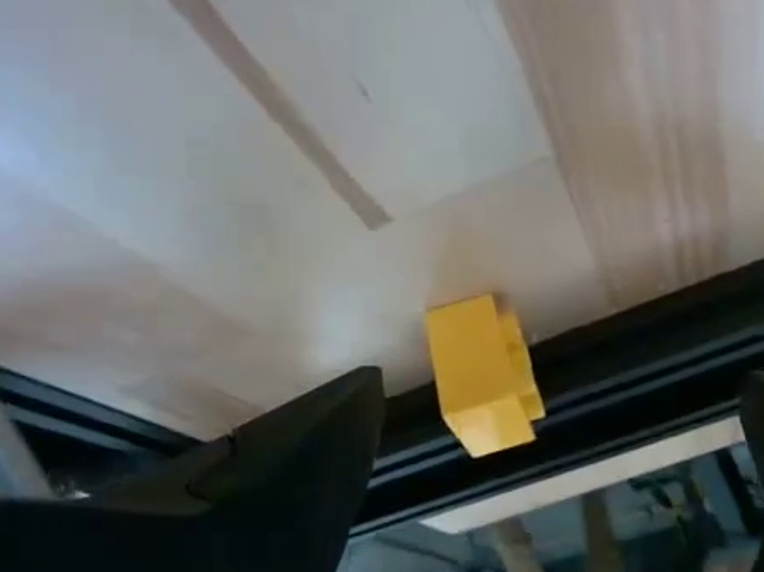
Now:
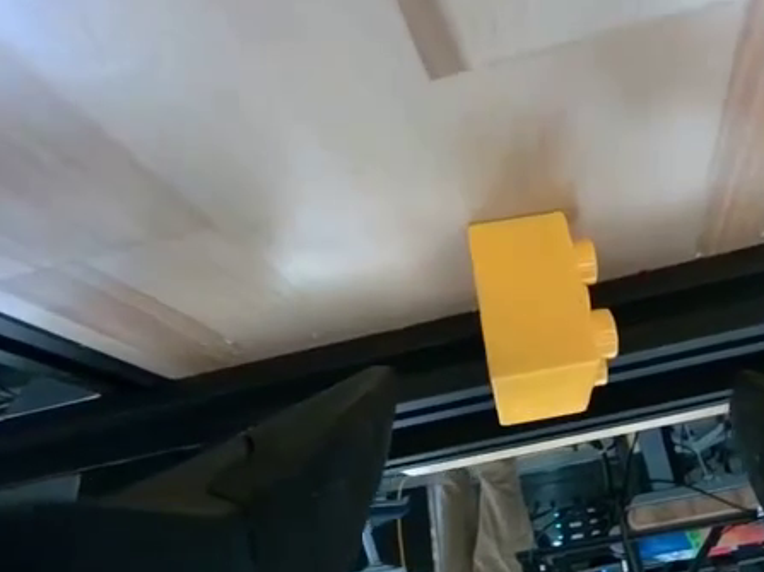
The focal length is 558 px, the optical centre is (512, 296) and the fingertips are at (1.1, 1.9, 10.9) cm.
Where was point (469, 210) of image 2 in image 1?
[424, 303]
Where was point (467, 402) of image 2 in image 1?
[453, 447]
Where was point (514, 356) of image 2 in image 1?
[458, 397]
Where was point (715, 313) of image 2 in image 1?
[632, 352]
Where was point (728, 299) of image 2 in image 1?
[641, 341]
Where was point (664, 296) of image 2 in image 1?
[593, 344]
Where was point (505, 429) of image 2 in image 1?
[487, 466]
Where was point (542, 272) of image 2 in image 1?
[478, 338]
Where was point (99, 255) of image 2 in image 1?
[185, 364]
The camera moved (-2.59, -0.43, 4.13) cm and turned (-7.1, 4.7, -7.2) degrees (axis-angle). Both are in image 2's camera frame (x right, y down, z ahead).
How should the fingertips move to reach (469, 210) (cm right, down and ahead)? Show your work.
Same point in image 1: (424, 303)
Lens distortion: small
Corrected for the turn = (424, 303) rotated by (7.1, -4.7, 7.2) degrees = (380, 219)
Shift in x = 380 - 469 = -89 px
Pixels from centre = 380 - 512 = -132 px
Depth = (focal length · move right - pixels from centre · move ahead) / shift = (558 · (-2.59) - (-132) · 4.13) / (-89) = (-1445.22 - (-545.16)) / (-89) = -900.06 / (-89) = 10.1 cm
Right of the camera = (x - centre x) · depth / focal length = (469 - 512) · 10.1 / 558 = -0.8 cm
Down from the camera = (y - centre y) · depth / focal length = (210 - 296) · 10.1 / 558 = -1.6 cm
Offset = (right, down, depth) - fingertips = (-0.8, -1.6, 10.1) - (1.1, 1.9, 10.9) = (-1.9, -3.5, -0.8) cm
Between the fingers? no
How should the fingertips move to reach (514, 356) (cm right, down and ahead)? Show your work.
Same point in image 1: (458, 397)
Lens distortion: small
Corrected for the turn = (458, 397) rotated by (7.1, -4.7, 7.2) degrees = (405, 317)
Shift in x = 405 - 514 = -109 px
Pixels from centre = 405 - 512 = -107 px
Depth = (focal length · move right - pixels from centre · move ahead) / shift = (558 · (-2.59) - (-107) · 4.13) / (-109) = (-1445.22 - (-441.91)) / (-109) = -1003.31 / (-109) = 9.2 cm
Right of the camera = (x - centre x) · depth / focal length = (514 - 512) · 9.2 / 558 = 0.0 cm
Down from the camera = (y - centre y) · depth / focal length = (356 - 296) · 9.2 / 558 = 1.0 cm
Offset = (right, down, depth) - fingertips = (0.0, 1.0, 9.2) - (1.1, 1.9, 10.9) = (-1.1, -0.9, -1.7) cm
Between the fingers? maybe
